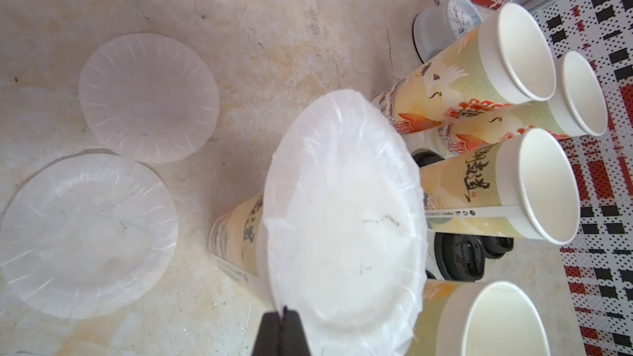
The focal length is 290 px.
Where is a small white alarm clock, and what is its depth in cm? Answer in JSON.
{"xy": [449, 21], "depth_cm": 43.2}
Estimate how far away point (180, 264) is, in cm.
25.8
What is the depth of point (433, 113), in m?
0.32
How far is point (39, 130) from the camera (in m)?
0.23
